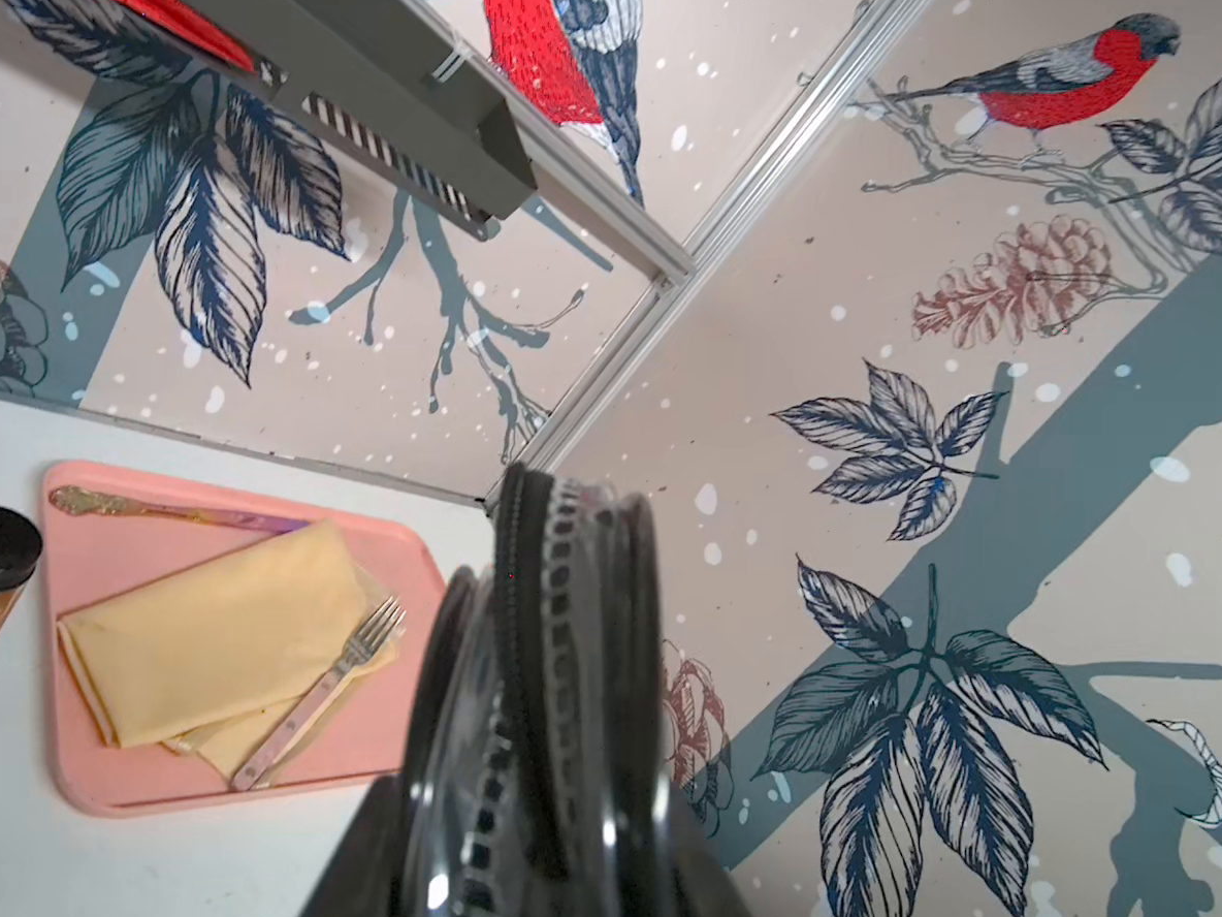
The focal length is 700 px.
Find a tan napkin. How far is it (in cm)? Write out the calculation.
Pixel: (216, 643)
Endpoints: (201, 564), (265, 733)
Span in pixels = √((265 − 201)² + (733 − 564)²) = 181 px
True span ≈ 13.1 cm
Depth = focal length × true span ÷ span in pixels = 700 × 13.1 ÷ 181 = 50.7 cm
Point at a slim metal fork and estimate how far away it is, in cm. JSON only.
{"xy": [381, 622], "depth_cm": 62.1}
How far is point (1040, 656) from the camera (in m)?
0.611
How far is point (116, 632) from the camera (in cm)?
44.9
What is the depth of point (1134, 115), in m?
0.649
